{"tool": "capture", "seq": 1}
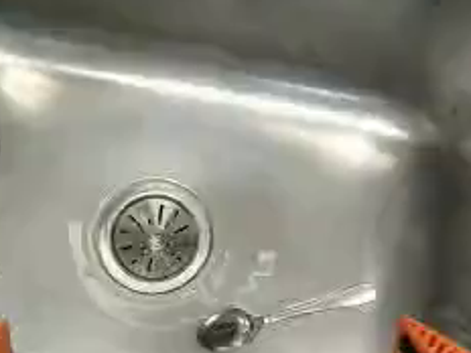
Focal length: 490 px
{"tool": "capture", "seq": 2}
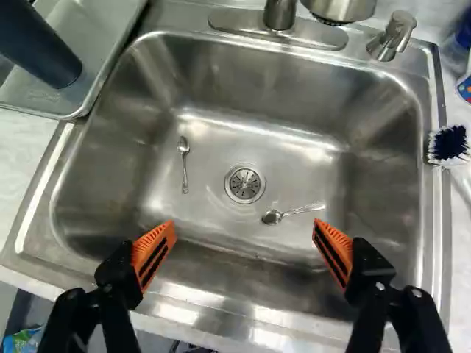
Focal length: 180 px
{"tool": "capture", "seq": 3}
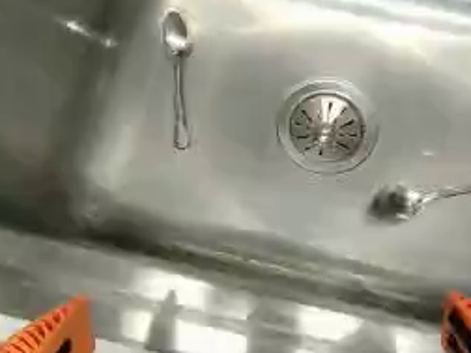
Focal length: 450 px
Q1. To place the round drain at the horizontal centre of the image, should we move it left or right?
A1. left

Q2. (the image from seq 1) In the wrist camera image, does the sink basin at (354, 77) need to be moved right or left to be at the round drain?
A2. left

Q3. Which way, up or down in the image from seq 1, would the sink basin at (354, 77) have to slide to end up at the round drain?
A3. down

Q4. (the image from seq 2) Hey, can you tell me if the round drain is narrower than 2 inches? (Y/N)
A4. N

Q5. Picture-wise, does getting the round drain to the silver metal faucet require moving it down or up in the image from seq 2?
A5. up

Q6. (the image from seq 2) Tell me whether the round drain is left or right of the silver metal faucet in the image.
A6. left

